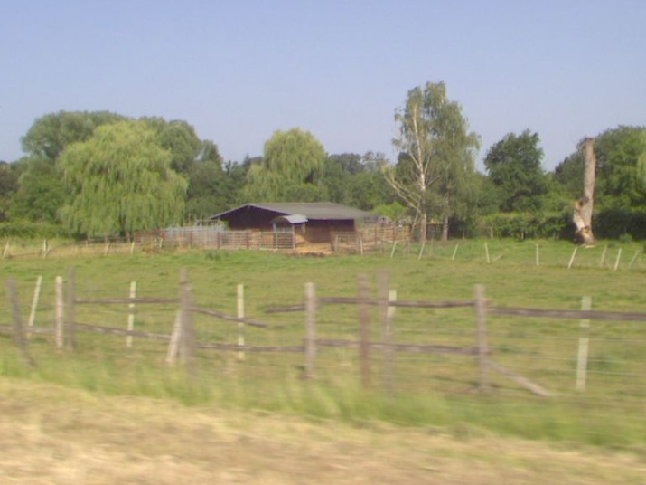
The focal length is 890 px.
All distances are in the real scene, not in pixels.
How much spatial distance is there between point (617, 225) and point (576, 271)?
27.9 m

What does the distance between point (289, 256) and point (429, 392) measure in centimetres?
5444

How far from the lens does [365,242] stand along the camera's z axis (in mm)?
73129

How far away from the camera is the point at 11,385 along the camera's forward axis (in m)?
10.6

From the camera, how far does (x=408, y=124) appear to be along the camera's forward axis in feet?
259

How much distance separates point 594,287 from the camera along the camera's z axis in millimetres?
38853

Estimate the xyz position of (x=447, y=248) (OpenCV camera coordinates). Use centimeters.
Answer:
(999, 46, 7008)

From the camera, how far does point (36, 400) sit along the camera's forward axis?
9594 mm

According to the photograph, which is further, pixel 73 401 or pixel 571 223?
pixel 571 223

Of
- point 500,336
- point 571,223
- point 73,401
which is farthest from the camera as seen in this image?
point 571,223

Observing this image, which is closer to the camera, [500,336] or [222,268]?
[500,336]

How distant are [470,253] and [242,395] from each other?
52481mm

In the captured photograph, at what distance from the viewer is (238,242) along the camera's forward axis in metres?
74.3

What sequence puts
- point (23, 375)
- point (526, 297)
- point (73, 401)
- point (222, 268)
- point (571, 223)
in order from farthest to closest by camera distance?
point (571, 223) → point (222, 268) → point (526, 297) → point (23, 375) → point (73, 401)

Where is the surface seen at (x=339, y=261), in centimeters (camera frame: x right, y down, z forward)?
(111, 124, 5893)

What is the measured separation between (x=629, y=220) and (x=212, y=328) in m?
59.1

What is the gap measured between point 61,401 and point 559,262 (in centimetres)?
4751

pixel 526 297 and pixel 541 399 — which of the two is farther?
pixel 526 297

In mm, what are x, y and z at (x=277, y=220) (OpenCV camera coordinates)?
(-3609, -1750, 72615)

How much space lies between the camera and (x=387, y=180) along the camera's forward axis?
77858mm

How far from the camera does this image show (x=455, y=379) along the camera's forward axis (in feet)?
44.7

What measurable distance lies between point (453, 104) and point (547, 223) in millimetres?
13249

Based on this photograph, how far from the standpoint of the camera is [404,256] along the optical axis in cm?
6418
